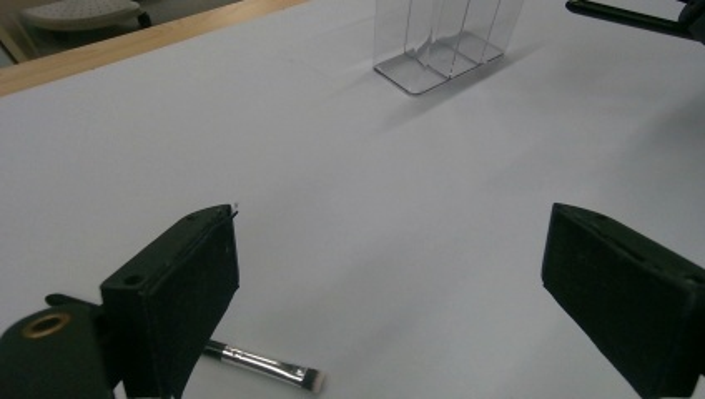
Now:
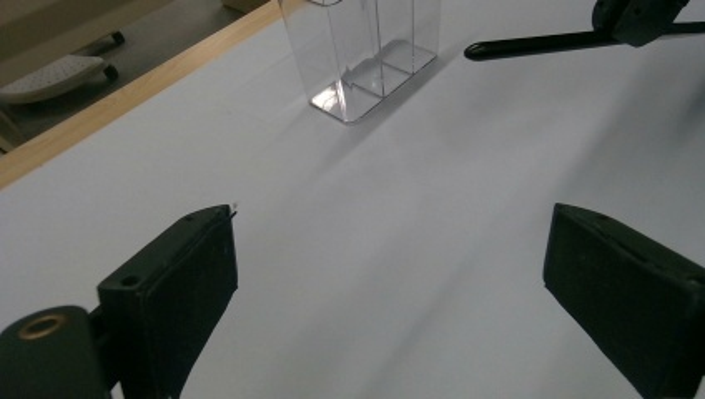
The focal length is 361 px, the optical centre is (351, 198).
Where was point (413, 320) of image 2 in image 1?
[459, 283]
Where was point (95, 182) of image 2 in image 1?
[146, 95]
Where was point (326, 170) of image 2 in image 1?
[384, 132]
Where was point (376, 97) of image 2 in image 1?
[442, 76]
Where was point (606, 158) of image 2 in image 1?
[662, 177]
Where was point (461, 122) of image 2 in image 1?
[522, 117]
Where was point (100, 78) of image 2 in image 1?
[132, 23]
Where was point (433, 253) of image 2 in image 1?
[484, 227]
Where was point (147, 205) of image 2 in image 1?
[197, 127]
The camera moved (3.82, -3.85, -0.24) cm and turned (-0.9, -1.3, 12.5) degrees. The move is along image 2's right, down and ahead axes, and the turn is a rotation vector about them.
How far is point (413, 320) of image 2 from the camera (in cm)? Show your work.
In image 1: (459, 283)
Lens distortion: small
Corrected for the turn = (459, 283) rotated by (0.9, 1.3, -12.5) degrees = (483, 251)
Parallax in x = 483 − 413 = 70 px
Pixels from centre = 483 − 351 = 132 px
Depth = (focal length × move right − pixels from centre × move ahead) / parallax = (361 × 3.82 − 132 × (-0.24)) / 70 = (1379.02 − (-31.68)) / 70 = 1410.7 / 70 = 20.2 cm
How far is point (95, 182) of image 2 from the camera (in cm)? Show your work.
In image 1: (146, 95)
Lens distortion: small
Corrected for the turn = (146, 95) rotated by (0.9, 1.3, -12.5) degrees = (138, 136)
Parallax in y = 136 − 182 = -46 px
Pixels from centre = 136 − 198 = -62 px
Depth = (focal length × move down − pixels from centre × move ahead) / parallax = (361 × (-3.85) − (-62) × (-0.24)) / (-46) = (-1389.85 − 14.88) / (-46) = -1404.73 / (-46) = 30.5 cm
